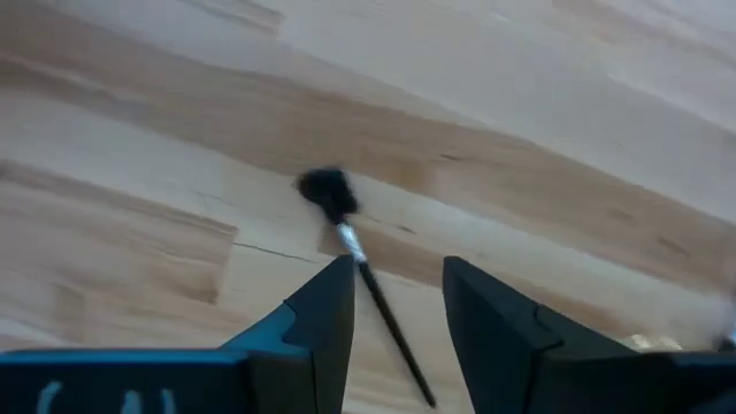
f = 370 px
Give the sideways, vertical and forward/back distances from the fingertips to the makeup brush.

left 33 millimeters; up 5 millimeters; forward 77 millimeters

